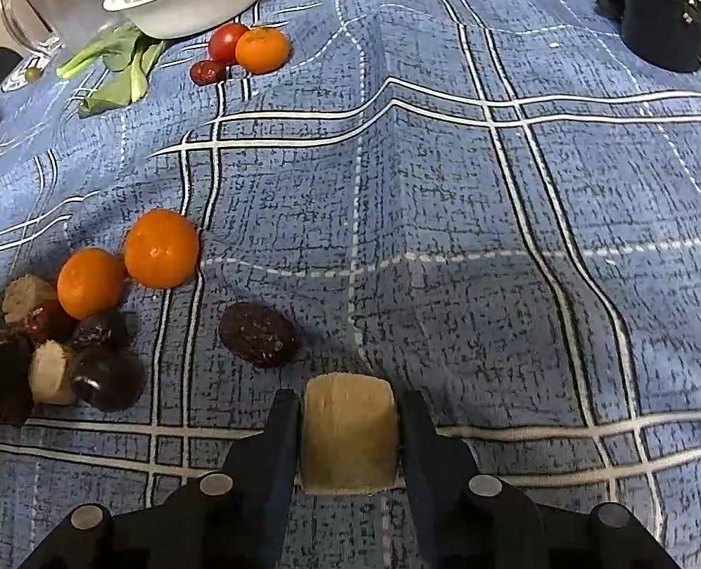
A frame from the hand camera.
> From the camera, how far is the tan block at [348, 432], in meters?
Roughly 0.104 meters
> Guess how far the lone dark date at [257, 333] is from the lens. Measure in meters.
Roughly 0.141 meters
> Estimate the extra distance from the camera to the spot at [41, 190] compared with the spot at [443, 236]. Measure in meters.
Roughly 0.101 meters
